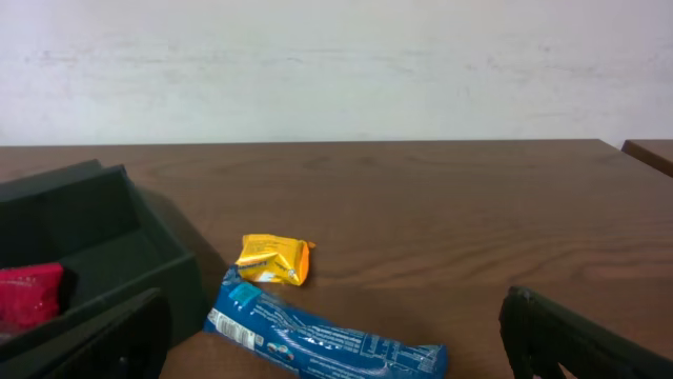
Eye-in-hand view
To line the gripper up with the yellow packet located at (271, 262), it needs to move 5.7 cm left.
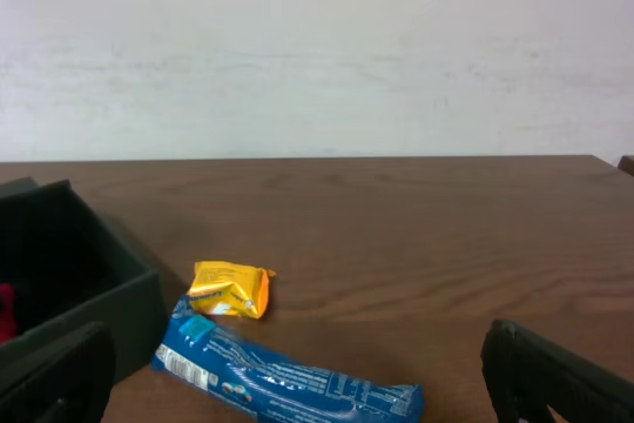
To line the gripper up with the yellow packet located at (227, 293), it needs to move 5.7 cm left.
